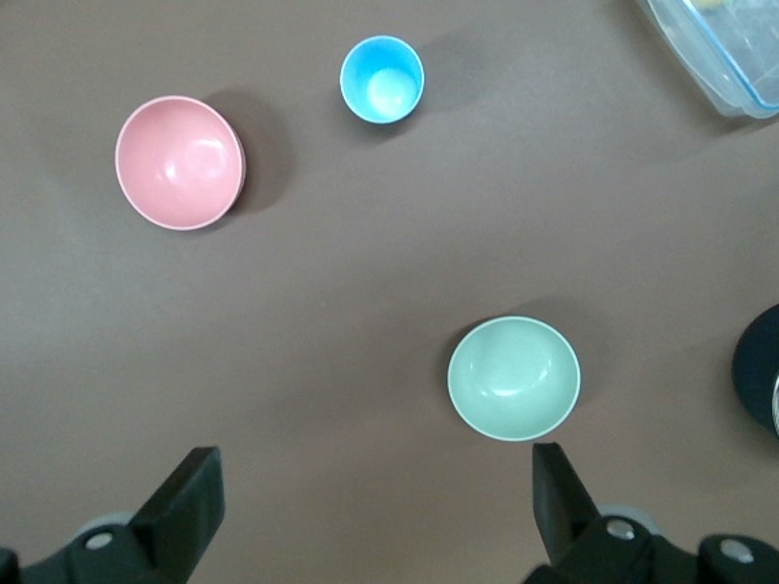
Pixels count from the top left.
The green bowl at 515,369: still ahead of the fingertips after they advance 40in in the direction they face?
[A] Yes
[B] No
[B] No
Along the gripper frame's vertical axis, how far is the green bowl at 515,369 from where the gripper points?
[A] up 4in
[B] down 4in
[B] down 4in
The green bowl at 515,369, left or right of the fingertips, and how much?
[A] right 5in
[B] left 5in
[A] right 5in
